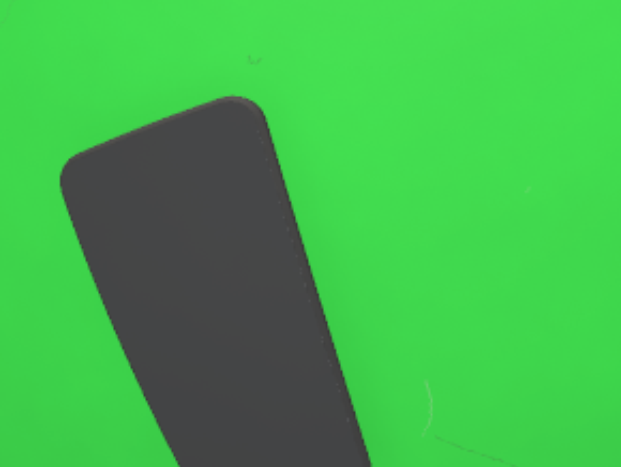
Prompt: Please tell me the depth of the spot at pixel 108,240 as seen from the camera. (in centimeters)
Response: 16.1

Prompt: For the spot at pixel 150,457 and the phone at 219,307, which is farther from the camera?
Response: spot at pixel 150,457

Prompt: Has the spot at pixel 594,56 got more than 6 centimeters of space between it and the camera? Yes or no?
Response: yes

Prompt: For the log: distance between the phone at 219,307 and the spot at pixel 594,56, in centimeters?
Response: 14.1

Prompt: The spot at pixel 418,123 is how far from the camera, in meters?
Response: 0.153

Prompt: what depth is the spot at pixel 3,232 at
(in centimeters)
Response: 17.3

